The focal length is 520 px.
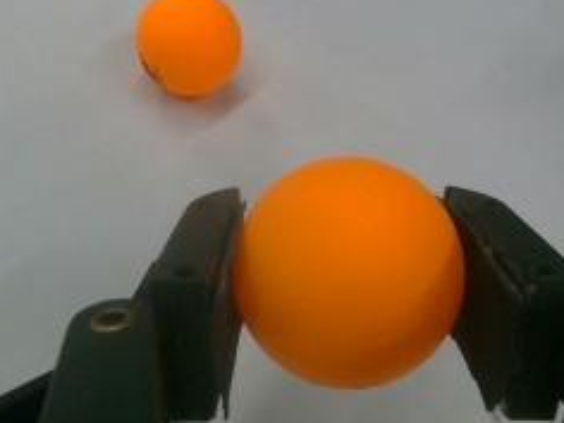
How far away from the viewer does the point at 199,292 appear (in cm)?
6.7

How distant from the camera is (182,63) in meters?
0.19

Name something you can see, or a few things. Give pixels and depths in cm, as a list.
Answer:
- orange ball (347, 271): 6.7 cm

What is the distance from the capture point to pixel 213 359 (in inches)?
2.88

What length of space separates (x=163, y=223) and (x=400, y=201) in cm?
12.1

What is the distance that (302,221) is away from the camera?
0.229 feet

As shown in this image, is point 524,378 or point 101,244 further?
point 101,244

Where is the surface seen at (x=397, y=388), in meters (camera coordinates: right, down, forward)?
(0.036, 0.055, 0.162)

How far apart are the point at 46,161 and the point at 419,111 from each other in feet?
0.51

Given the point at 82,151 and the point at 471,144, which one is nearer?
the point at 82,151

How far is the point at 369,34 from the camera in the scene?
253 millimetres

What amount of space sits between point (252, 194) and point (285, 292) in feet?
0.41

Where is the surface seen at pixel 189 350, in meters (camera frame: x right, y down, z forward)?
(-0.013, 0.019, 0.073)

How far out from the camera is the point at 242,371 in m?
0.16

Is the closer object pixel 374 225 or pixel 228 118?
pixel 374 225

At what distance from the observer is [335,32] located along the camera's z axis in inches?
9.82

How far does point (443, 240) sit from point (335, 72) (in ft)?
0.57

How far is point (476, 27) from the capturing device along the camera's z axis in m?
0.27
